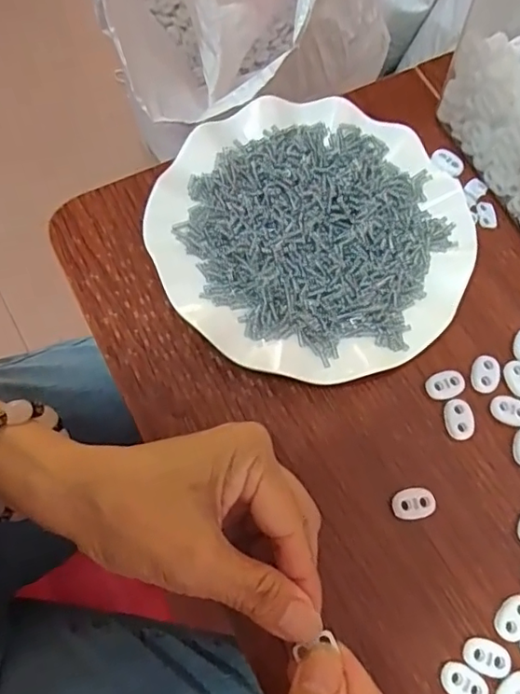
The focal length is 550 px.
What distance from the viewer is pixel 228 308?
0.309m

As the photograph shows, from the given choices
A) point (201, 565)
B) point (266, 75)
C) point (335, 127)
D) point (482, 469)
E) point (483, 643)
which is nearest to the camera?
point (201, 565)

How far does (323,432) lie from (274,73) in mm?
299

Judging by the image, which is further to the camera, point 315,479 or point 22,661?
point 22,661

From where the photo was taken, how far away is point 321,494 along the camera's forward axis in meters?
0.300

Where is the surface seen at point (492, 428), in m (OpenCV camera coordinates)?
(0.132, 0.046, 0.311)

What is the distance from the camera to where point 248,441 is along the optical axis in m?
0.228

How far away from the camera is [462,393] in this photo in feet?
1.030

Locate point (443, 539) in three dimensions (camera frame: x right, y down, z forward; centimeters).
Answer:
(9.6, 10.1, 28.8)

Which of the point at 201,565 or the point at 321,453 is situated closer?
the point at 201,565

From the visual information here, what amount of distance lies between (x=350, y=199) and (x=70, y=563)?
36.4 cm

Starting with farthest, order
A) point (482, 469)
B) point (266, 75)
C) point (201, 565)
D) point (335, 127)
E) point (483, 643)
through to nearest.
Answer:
1. point (266, 75)
2. point (335, 127)
3. point (482, 469)
4. point (483, 643)
5. point (201, 565)

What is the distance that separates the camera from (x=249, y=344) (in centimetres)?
30.0

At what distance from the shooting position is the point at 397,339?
306 mm

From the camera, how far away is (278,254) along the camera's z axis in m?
0.320

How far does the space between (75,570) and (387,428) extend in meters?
0.301

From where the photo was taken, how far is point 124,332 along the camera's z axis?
1.052 ft

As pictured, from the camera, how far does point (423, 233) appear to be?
0.331m

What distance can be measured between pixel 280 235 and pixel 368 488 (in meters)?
0.152

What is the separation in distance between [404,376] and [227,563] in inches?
6.32

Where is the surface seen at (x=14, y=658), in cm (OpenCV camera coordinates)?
(-17.2, 21.8, 38.4)

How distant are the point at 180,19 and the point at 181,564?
712 mm
